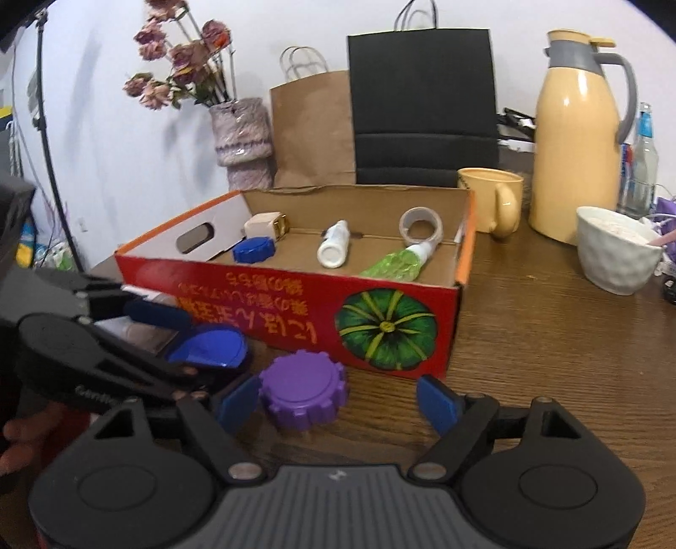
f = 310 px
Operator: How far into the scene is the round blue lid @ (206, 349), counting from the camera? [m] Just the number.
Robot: 0.214
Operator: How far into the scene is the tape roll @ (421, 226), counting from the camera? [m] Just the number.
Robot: 0.348
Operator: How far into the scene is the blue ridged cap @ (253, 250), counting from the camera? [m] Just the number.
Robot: 0.358
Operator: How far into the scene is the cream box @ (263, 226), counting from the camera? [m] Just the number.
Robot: 0.398
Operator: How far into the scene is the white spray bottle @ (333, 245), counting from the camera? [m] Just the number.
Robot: 0.315
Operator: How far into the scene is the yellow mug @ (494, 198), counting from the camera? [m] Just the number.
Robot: 0.350
